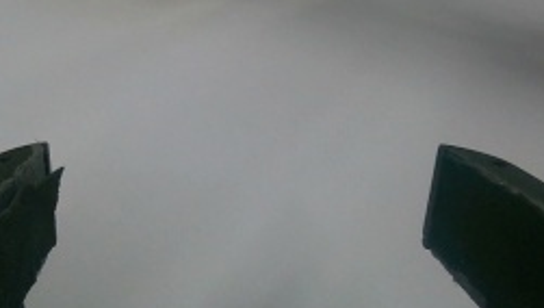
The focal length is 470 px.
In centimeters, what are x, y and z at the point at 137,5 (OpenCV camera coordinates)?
(-8.6, -9.5, 29.0)

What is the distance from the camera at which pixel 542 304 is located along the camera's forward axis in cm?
7.9

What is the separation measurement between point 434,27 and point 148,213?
0.268 metres

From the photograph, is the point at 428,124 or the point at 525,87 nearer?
the point at 428,124

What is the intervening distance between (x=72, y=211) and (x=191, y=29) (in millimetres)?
150

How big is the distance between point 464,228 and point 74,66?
20.8 cm

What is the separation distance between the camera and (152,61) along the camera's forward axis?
253mm

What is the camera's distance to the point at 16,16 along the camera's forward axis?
0.252 metres

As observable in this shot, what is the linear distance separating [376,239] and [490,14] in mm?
271

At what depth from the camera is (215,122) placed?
0.764ft

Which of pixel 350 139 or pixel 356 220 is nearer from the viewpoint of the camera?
pixel 356 220

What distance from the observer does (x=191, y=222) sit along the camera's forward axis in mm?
188

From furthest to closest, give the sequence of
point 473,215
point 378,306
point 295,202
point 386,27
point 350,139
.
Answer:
1. point 386,27
2. point 350,139
3. point 295,202
4. point 378,306
5. point 473,215

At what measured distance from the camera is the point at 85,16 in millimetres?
268

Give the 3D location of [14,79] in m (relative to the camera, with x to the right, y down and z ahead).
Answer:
(-0.129, -0.037, 0.218)

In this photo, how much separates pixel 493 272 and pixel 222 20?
24.8 centimetres

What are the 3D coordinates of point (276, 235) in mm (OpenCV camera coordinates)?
(1, 33, 195)

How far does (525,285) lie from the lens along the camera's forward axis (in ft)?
0.266

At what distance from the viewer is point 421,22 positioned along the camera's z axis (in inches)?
14.14

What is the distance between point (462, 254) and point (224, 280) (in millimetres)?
102

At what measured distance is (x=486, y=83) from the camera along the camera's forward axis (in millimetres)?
319

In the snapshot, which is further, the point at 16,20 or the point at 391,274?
the point at 16,20

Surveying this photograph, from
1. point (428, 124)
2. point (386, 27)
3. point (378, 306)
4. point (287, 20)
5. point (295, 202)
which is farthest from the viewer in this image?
point (386, 27)
